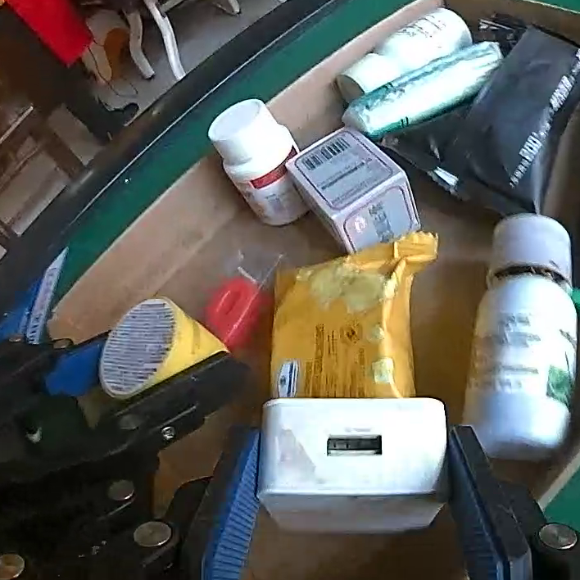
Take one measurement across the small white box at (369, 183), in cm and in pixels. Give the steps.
Actual span ≈ 3.6 cm
Edge pixels: (318, 215), (398, 166)
Apparent span = sqrt((398 - 318)^2 + (215 - 166)^2) = 94 px
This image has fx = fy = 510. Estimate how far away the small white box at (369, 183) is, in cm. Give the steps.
Distance from the camera = focal length * actual span / apparent span = 510 * 3.6 / 94 = 19.5 cm
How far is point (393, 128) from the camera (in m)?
0.20
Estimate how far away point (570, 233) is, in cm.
18.6
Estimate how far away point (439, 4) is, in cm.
26.8
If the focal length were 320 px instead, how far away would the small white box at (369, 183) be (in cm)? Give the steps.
Distance from the camera = focal length * actual span / apparent span = 320 * 3.6 / 94 = 12.3 cm
